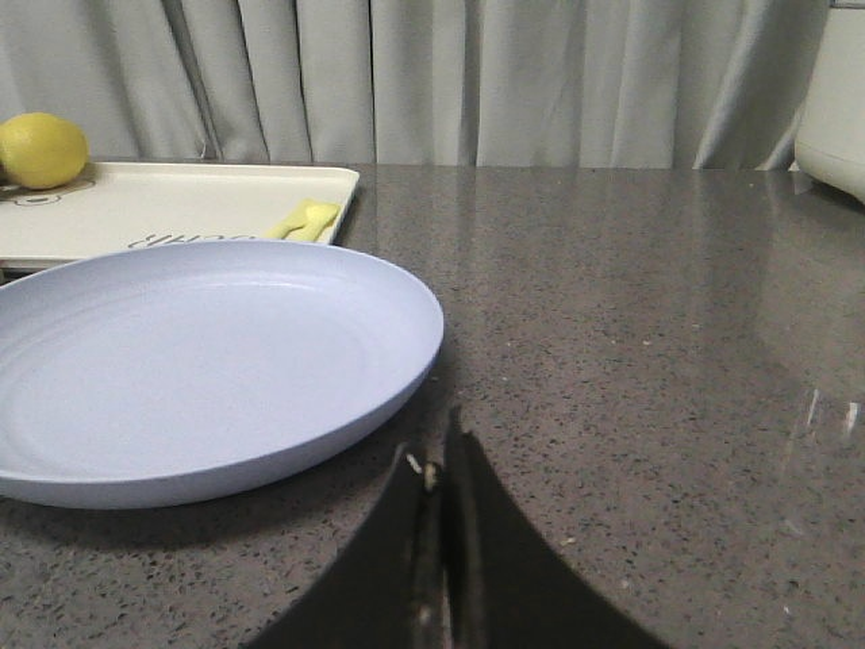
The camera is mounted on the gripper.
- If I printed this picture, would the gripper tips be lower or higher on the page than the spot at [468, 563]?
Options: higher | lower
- higher
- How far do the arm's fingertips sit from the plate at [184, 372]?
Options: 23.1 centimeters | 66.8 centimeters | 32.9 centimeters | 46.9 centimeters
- 23.1 centimeters
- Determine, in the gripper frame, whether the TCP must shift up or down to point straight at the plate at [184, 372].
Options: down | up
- down
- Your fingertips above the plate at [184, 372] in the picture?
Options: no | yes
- no
